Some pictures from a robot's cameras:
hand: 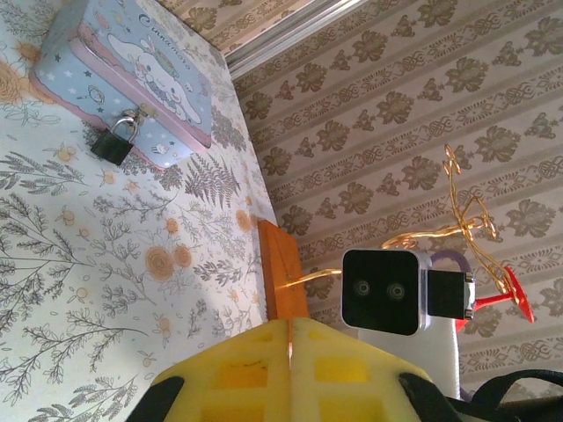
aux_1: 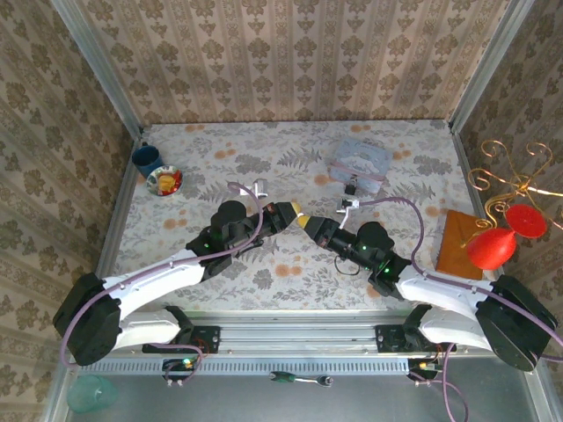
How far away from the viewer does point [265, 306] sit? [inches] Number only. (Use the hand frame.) 21.5
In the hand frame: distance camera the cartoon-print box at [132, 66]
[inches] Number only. 13.1
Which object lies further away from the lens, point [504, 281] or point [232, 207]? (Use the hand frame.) point [232, 207]
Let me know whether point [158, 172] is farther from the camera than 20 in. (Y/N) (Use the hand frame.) N
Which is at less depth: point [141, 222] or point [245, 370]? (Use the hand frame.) point [245, 370]
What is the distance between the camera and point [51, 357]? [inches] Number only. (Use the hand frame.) 9.8
